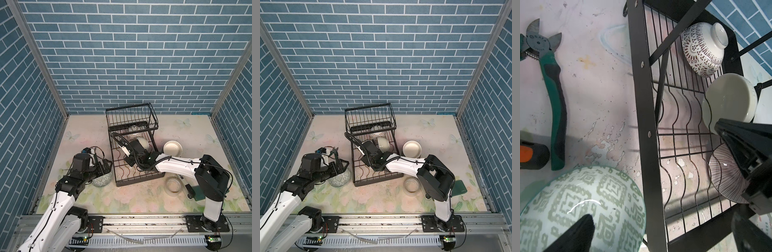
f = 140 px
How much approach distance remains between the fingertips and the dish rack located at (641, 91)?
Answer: 5.8 inches.
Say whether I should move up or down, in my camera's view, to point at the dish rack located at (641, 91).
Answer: Up.
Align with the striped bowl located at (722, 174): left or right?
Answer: Right.
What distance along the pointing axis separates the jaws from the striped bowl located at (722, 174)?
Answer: 7.3 inches.
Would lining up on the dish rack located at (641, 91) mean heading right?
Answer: No.
